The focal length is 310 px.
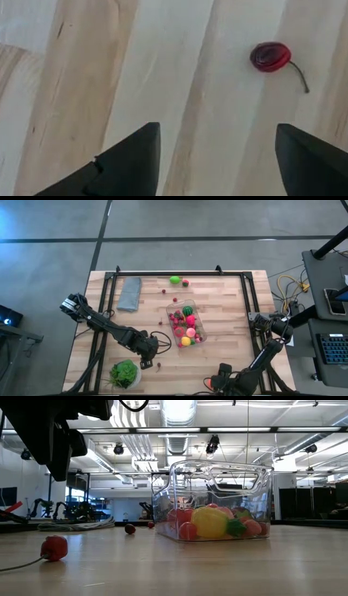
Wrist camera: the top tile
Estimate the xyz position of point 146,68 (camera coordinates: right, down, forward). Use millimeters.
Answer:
(-16, -18, 186)

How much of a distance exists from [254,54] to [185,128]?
64mm

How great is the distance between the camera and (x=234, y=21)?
188mm

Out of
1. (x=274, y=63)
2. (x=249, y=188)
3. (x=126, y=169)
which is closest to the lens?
(x=126, y=169)

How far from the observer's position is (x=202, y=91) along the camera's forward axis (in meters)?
0.193

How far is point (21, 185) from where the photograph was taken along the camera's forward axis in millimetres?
188

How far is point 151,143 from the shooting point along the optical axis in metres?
0.089

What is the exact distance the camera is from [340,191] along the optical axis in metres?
0.067

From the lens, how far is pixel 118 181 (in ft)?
0.217

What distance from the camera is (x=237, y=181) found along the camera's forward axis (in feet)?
0.676

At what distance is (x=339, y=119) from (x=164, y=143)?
0.123m

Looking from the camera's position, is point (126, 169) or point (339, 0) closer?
point (126, 169)

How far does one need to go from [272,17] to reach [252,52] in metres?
0.027

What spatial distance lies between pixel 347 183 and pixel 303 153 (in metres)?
0.019

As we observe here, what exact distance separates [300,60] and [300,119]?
0.131ft

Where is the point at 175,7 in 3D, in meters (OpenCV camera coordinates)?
(0.001, -0.055, 0.182)

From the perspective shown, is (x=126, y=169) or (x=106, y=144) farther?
(x=106, y=144)

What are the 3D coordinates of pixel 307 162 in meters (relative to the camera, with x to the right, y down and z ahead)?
(0.036, 0.017, 0.081)

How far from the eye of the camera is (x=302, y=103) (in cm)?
20.4

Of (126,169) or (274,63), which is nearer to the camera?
(126,169)

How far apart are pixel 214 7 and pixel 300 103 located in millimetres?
87

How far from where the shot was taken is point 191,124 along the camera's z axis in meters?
0.196

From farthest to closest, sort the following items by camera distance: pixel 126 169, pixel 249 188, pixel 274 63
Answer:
1. pixel 249 188
2. pixel 274 63
3. pixel 126 169
